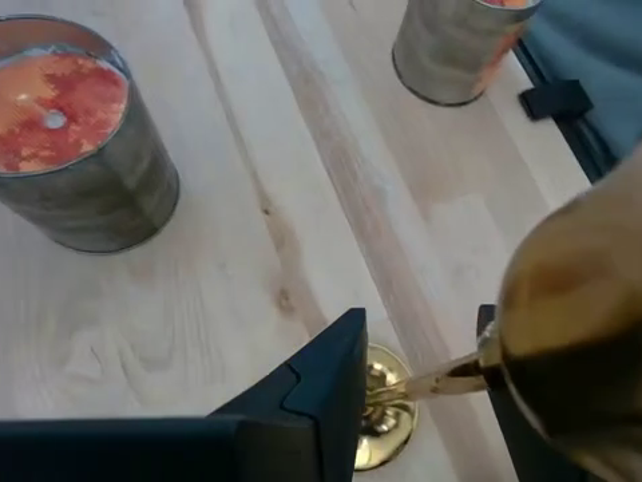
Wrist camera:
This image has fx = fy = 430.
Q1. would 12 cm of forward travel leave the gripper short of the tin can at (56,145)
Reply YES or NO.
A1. NO.

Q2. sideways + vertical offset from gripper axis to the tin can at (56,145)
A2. Left 5.5 in; up 1.3 in.

